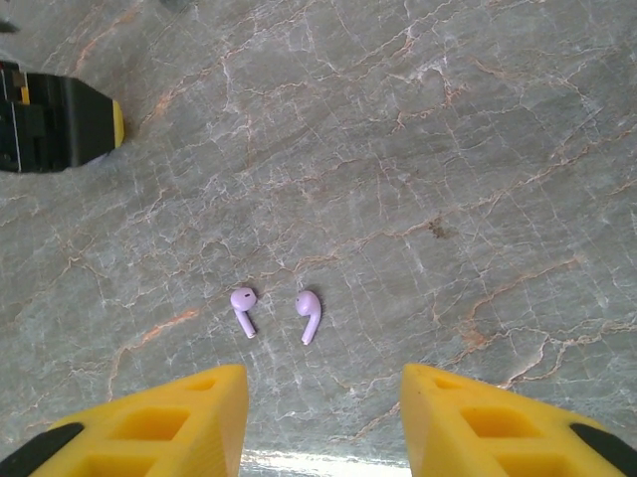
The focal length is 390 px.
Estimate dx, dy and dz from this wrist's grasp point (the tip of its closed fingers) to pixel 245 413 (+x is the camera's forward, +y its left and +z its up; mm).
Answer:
(-1, 19, -8)

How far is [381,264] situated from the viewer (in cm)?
23.6

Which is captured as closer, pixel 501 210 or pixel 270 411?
pixel 501 210

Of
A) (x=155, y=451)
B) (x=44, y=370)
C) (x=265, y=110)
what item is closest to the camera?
(x=155, y=451)

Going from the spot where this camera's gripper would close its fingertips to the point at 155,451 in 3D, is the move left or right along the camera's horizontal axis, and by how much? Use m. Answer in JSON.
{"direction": "left", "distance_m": 0.025}

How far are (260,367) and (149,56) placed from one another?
0.267m

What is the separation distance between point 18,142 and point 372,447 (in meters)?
0.276

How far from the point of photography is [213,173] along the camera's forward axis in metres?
0.286

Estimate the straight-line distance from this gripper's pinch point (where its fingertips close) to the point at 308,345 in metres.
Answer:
0.157

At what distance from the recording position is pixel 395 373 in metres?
0.226

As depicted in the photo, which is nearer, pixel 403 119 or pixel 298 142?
pixel 403 119

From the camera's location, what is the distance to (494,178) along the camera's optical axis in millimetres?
220

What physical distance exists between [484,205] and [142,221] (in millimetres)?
248

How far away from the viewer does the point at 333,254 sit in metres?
0.247

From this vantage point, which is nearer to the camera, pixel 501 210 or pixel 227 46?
pixel 501 210

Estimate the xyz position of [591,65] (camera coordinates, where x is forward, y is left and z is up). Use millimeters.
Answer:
(210, -147, 93)

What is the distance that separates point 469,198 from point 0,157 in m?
0.279

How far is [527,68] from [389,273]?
14.2 cm

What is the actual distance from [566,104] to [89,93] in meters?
0.302

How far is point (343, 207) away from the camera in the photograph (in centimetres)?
24.9

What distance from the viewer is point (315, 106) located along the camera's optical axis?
0.867 ft

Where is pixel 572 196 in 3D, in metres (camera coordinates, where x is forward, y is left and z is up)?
(0.206, -0.133, 0.021)

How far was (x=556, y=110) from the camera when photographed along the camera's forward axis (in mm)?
213

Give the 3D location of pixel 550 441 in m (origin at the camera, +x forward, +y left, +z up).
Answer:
(0.058, -0.034, -0.031)

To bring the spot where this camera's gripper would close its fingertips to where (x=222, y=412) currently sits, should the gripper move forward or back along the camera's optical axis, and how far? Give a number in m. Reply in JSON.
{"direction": "back", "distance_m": 0.021}

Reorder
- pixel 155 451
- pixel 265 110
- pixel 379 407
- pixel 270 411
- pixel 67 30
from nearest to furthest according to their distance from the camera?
pixel 155 451
pixel 379 407
pixel 270 411
pixel 265 110
pixel 67 30

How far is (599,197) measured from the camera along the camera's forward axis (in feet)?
0.661
